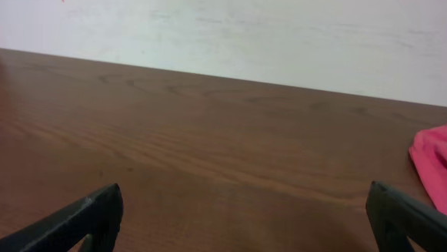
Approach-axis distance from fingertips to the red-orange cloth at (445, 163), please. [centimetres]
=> Close to 22.8 centimetres.
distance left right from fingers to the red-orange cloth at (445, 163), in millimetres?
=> It's 295 millimetres to the right.
